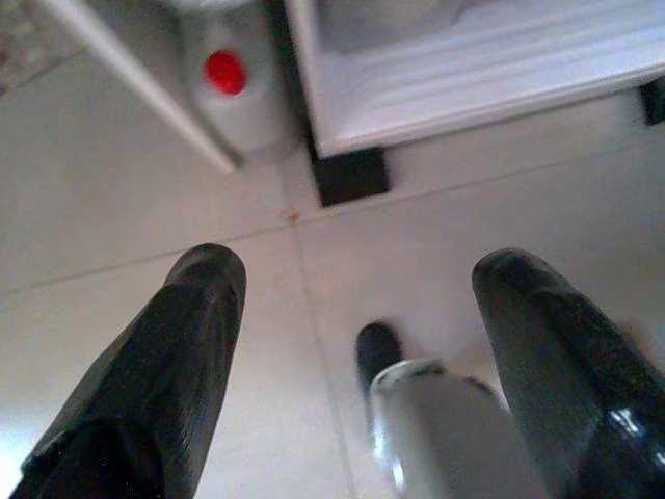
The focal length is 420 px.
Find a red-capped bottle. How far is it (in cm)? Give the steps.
Pixel: (225, 74)
Edge pixels: (192, 96), (277, 71)
Size in the image = √((277 − 192)² + (96 − 71)²) = 89 px
Actual size ≈ 9.4 cm
Depth = focal length × actual size ÷ size in the image = 420 × 9.4 ÷ 89 = 44.4 cm
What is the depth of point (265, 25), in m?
0.451
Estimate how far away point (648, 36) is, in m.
0.563
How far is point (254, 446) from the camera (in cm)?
63.3
